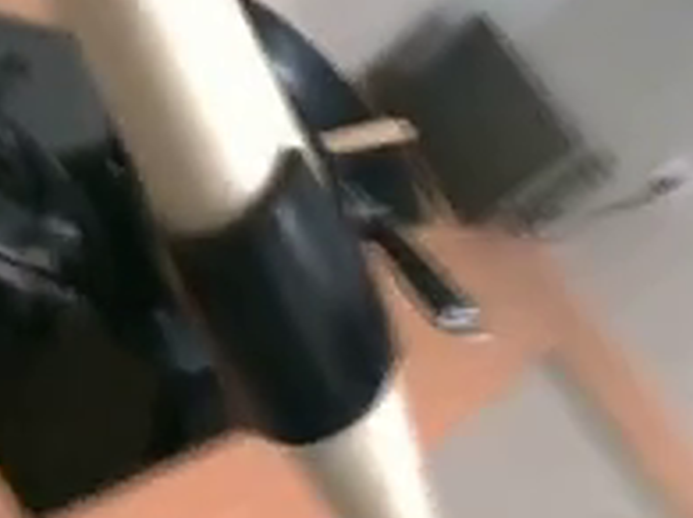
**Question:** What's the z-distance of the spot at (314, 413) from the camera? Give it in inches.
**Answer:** 5.1in

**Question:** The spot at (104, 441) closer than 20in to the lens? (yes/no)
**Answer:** No

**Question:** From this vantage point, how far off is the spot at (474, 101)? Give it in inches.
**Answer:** 67.3in

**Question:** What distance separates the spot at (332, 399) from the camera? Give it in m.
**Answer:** 0.128m

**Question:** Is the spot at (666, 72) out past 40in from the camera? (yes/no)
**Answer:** Yes

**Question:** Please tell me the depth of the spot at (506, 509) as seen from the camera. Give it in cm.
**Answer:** 173.3cm

